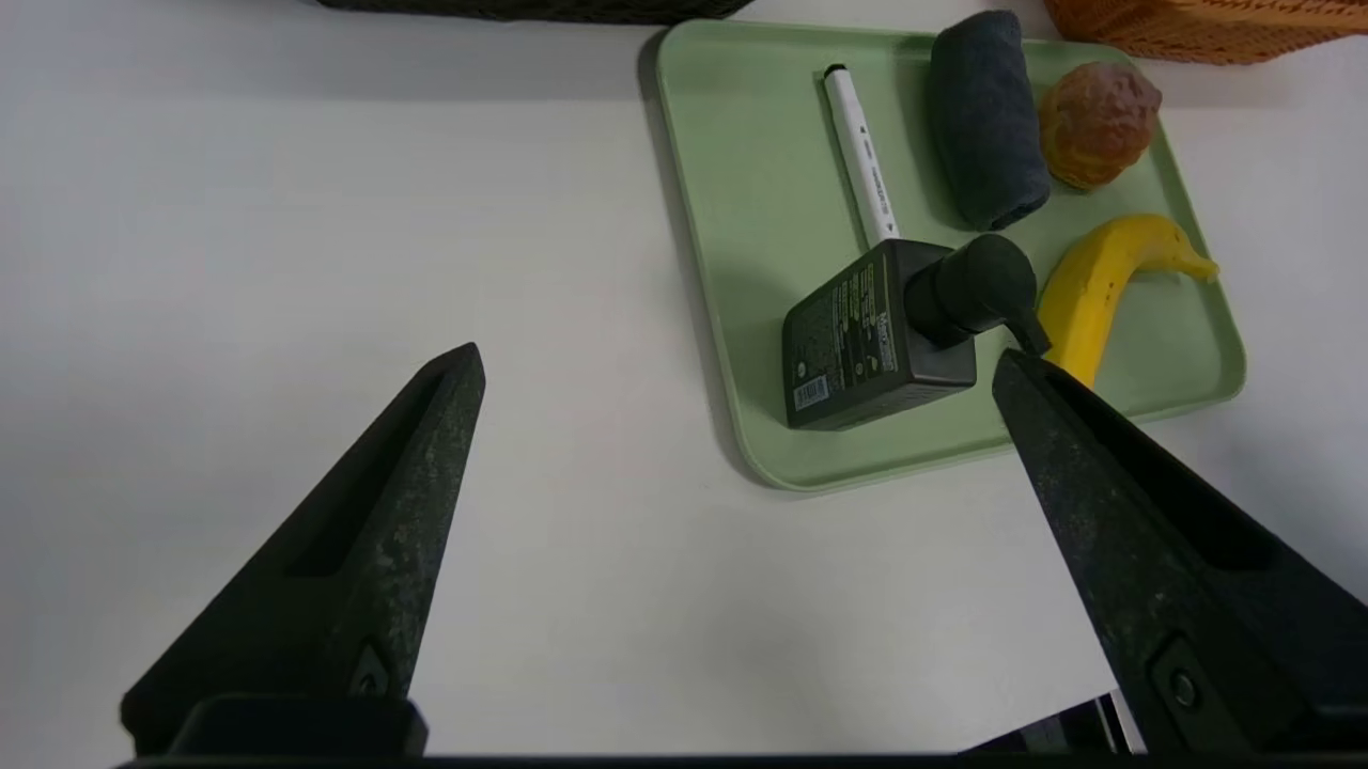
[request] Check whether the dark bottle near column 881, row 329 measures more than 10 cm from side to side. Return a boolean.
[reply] False
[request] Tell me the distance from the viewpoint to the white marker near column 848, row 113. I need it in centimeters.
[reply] 39.8 cm
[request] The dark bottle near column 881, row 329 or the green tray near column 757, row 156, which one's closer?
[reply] The dark bottle
